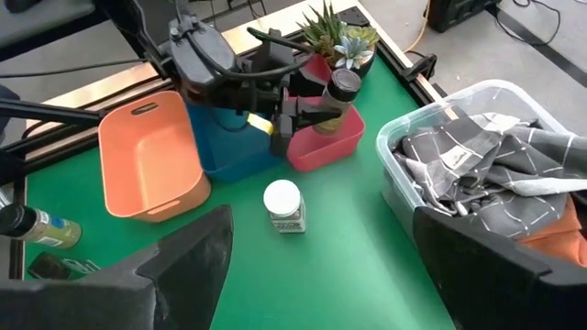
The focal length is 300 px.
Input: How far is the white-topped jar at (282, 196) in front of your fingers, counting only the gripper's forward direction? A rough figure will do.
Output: The white-topped jar at (282, 196): 24 centimeters.
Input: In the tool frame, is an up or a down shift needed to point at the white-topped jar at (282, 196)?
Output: You'd move down.
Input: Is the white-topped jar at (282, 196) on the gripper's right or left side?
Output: Left!
